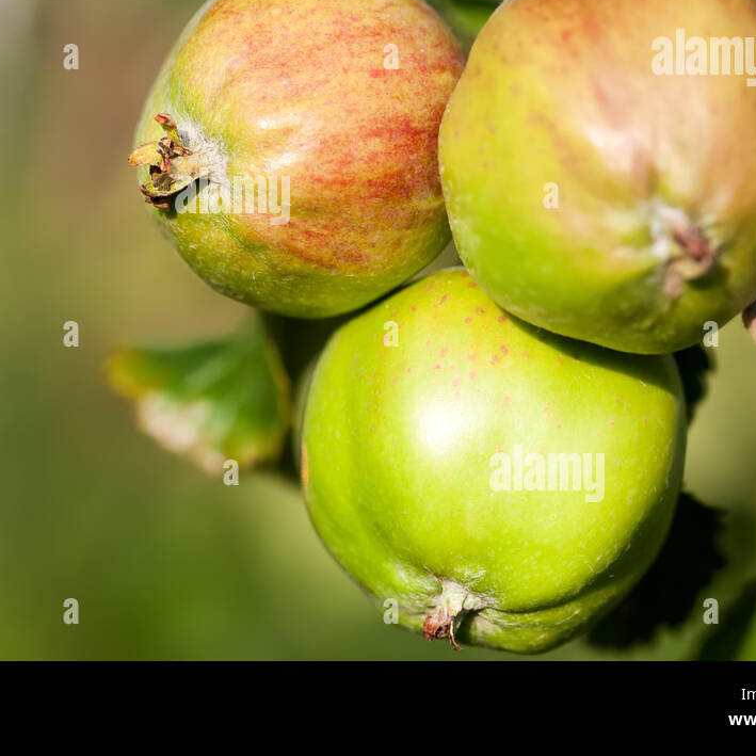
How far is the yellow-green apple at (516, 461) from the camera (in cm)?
45.9
